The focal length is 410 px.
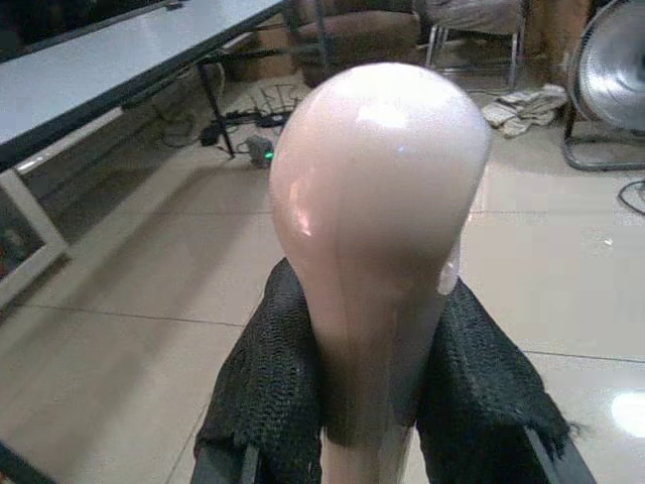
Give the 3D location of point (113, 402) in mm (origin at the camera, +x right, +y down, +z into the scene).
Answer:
(-470, 351, 893)

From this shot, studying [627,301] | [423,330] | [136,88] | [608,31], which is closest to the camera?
[423,330]

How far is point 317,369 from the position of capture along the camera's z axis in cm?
6.5

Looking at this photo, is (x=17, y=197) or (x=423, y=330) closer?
(x=423, y=330)

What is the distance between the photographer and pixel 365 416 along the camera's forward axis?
0.071 meters

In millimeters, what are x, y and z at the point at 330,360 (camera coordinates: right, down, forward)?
(0, 18, 63)

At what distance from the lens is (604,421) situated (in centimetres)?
69.3

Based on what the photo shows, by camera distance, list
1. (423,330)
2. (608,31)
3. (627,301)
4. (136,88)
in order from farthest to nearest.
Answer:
(608,31) → (627,301) → (136,88) → (423,330)

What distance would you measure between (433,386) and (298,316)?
27 mm

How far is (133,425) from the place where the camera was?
847mm

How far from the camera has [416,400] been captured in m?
0.075

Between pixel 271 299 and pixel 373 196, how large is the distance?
0.089 ft

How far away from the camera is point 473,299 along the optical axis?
0.077m

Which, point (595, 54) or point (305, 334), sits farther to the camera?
point (595, 54)

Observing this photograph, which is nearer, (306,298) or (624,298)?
(306,298)

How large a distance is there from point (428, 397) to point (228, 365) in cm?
3.6

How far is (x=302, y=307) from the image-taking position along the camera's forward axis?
68 mm

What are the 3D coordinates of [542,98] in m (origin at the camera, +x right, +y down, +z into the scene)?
(0.769, -0.516, 1.447)

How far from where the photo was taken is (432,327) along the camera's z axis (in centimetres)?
6.4

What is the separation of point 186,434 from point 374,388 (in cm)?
87.7

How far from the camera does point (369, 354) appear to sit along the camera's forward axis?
0.060 metres

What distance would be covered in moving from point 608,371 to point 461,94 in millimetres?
888
